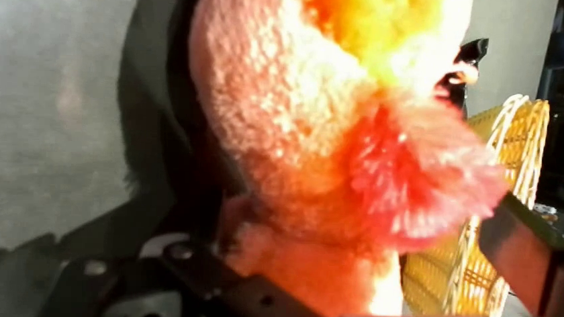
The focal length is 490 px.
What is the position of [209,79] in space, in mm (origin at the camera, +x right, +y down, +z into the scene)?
(-19, -21, 130)

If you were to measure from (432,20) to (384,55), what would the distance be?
16mm

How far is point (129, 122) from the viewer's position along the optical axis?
144mm

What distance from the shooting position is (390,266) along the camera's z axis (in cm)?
13.9

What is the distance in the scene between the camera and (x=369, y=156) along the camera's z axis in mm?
127

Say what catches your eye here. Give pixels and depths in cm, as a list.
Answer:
- toy (291, 69): 12.6 cm

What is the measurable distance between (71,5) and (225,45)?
0.04 m

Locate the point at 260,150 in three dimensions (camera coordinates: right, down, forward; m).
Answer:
(-0.006, -0.002, 0.131)

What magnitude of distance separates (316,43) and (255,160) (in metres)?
0.04

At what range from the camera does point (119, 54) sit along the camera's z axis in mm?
137

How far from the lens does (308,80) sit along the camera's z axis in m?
0.13

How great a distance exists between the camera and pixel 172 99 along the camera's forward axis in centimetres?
15.6

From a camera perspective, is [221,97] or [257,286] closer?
[257,286]

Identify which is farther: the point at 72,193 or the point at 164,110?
the point at 164,110

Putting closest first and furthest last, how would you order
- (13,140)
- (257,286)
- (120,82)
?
(257,286), (13,140), (120,82)

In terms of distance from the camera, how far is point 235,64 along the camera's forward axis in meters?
0.13

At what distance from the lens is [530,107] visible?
0.38 metres

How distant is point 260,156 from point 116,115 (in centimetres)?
4.4
